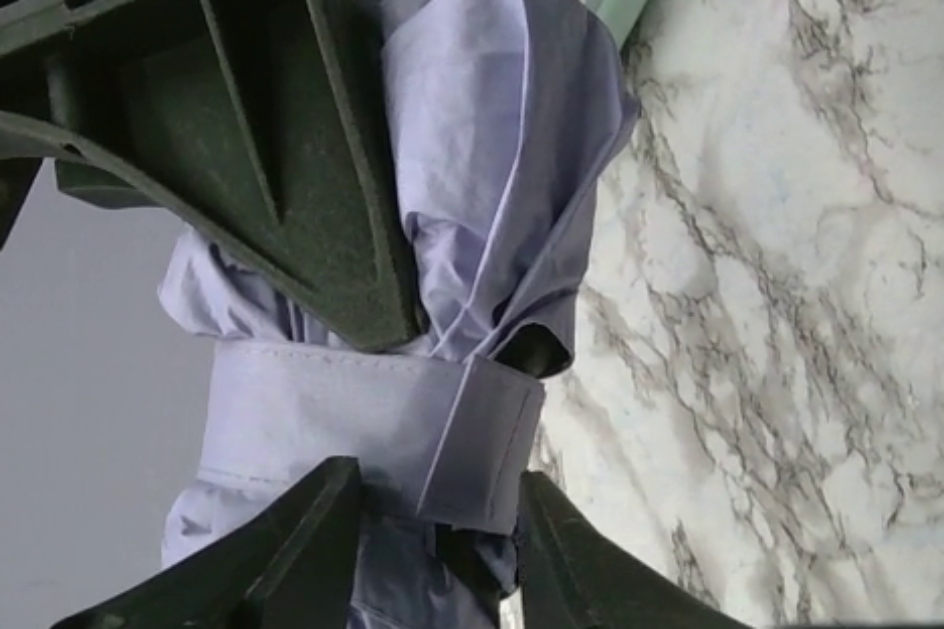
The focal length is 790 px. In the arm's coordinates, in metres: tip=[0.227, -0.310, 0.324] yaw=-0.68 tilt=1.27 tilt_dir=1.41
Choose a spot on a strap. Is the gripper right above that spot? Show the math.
Strap: at (436, 432)
Spot straight below the gripper: (433, 492)
Gap right in the picture: about 0.001 m
Gap up in the picture: about 0.011 m
Picture right, in the arm's axes = (cos(yaw), sin(yaw)) = (cos(-0.68), sin(-0.68)) = (0.778, -0.629)
Picture up, in the arm's axes = (-sin(yaw), cos(yaw)) = (0.629, 0.778)
Move = gap right * picture right + gap up * picture up = 0.001 * (0.778, -0.629) + 0.011 * (0.629, 0.778) = (0.008, 0.008) m
New position = tip + move = (0.227, -0.310) + (0.008, 0.008) = (0.235, -0.302) m
Length of the move = sqrt(0.008^2 + 0.008^2) = 0.011 m
Lined up (within 0.02 m)? 0.011 < 0.02, so yes
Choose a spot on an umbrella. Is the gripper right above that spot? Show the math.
Umbrella: at (509, 105)
Spot straight below the gripper: (433, 492)
Gap right in the picture: about 0.017 m
Gap up in the picture: about 0.071 m
Picture right, in the arm's axes = (cos(yaw), sin(yaw)) = (cos(-0.68), sin(-0.68)) = (0.778, -0.629)
Picture up, in the arm's axes = (-sin(yaw), cos(yaw)) = (0.629, 0.778)
Move = gap right * picture right + gap up * picture up = 0.017 * (0.778, -0.629) + 0.071 * (0.629, 0.778) = (0.058, 0.045) m
New position = tip + move = (0.227, -0.310) + (0.058, 0.045) = (0.285, -0.265) m
Length of the move = sqrt(0.058^2 + 0.045^2) = 0.073 m
Lined up (within 0.02 m)? 0.073 >= 0.02, so no
